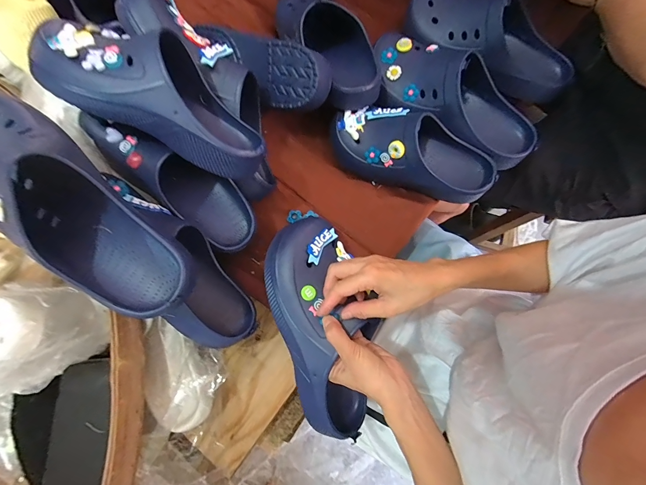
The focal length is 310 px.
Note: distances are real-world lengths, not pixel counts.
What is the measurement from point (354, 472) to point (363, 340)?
2.950 ft

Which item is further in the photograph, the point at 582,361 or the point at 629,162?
the point at 629,162

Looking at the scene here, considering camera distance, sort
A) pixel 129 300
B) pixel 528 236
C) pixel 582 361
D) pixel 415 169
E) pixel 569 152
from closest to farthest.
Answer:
pixel 582 361
pixel 129 300
pixel 415 169
pixel 569 152
pixel 528 236

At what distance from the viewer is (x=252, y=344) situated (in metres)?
0.477

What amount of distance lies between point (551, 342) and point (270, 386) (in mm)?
356

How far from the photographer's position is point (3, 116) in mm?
305

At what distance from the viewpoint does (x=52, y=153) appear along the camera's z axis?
0.269 metres

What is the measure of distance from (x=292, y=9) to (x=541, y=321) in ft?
1.999

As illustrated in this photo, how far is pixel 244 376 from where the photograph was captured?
46.6 cm

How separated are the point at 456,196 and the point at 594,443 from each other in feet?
1.177

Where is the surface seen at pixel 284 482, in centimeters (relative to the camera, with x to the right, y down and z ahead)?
(-12.8, 79.3, 102.7)

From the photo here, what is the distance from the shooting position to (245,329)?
1.388 ft

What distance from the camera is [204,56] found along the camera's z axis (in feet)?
1.300

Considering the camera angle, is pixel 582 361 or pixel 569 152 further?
pixel 569 152

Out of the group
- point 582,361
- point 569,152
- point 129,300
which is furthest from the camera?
point 569,152

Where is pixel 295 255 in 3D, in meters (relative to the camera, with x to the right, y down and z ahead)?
(-0.036, 0.017, 0.402)

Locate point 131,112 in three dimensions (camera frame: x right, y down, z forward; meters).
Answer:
(-0.205, -0.140, 0.332)

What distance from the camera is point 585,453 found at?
184 mm

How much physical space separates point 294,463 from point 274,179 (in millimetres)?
981

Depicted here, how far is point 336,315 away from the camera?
1.259 feet

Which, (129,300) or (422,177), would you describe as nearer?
(129,300)

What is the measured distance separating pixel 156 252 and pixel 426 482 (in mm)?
379

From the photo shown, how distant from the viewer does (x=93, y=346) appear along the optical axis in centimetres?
39.5
